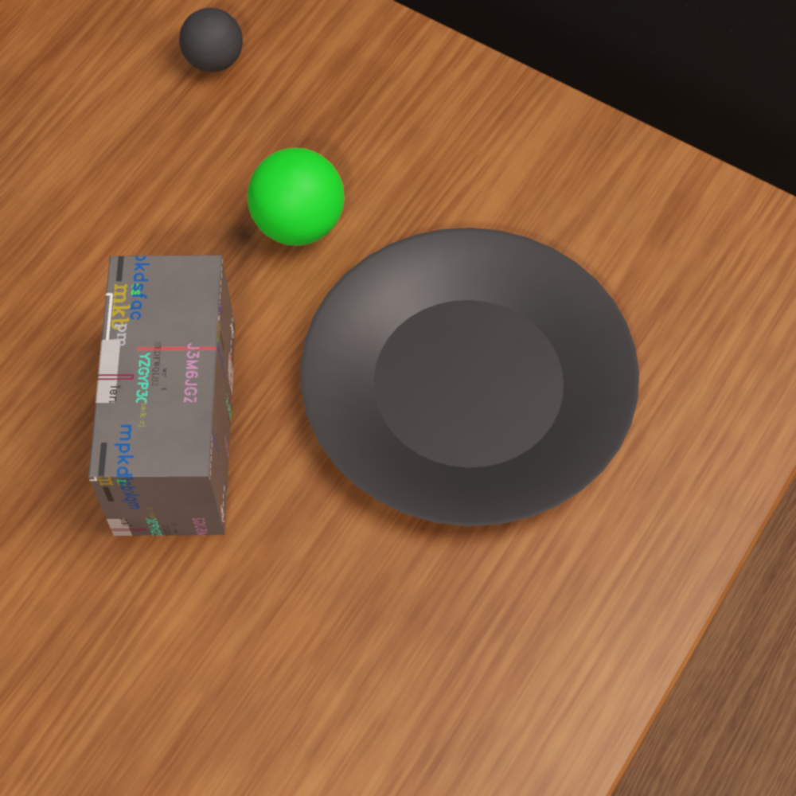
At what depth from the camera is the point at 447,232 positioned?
920 millimetres

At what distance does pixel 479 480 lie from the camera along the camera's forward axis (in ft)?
2.81

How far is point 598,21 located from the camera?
1.40 m

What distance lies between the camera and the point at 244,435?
0.88 m

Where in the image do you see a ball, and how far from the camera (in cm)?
(295, 197), 89.2 cm

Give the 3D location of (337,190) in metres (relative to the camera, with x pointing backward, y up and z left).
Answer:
(-0.906, 0.120, 0.035)

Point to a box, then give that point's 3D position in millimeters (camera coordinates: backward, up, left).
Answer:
(164, 396), at (-804, 1, 120)

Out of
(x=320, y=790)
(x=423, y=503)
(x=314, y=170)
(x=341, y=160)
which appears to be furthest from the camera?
(x=341, y=160)

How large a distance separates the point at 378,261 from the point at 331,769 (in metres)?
0.29

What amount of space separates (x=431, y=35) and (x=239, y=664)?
43.2 centimetres

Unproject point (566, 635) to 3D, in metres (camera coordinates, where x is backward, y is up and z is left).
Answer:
(-0.825, -0.125, -0.088)

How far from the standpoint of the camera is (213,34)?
0.97m

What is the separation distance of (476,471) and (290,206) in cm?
18.5

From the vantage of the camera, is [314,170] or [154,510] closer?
[154,510]

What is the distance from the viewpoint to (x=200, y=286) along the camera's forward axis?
83.4 cm

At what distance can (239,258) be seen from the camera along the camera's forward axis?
0.93m

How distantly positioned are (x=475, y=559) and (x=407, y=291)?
167 millimetres

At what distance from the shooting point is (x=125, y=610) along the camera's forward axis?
832mm

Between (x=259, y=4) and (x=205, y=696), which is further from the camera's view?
(x=259, y=4)
